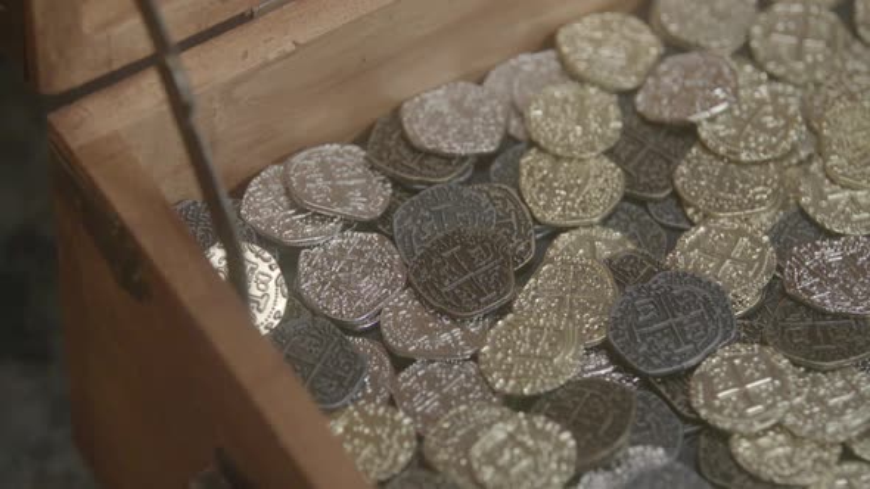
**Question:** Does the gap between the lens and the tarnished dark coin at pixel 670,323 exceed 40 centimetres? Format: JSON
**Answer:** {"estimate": true}

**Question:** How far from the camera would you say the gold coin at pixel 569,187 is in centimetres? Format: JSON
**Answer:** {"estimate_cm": 59.5}

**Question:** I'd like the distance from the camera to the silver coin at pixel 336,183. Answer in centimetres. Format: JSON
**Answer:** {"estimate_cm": 58.5}

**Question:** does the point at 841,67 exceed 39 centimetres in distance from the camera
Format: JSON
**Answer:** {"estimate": true}

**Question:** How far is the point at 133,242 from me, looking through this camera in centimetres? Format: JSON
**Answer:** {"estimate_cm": 52.6}

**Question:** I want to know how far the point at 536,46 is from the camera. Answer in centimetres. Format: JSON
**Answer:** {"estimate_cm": 62.8}

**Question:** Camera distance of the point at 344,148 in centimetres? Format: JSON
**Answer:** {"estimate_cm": 59.5}

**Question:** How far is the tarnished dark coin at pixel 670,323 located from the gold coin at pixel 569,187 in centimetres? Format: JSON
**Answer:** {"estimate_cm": 6.0}

